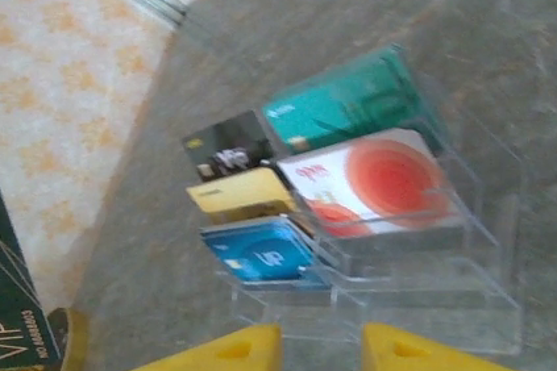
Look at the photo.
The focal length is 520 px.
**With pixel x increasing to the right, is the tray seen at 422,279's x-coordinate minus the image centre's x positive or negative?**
positive

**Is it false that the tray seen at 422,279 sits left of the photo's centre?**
yes

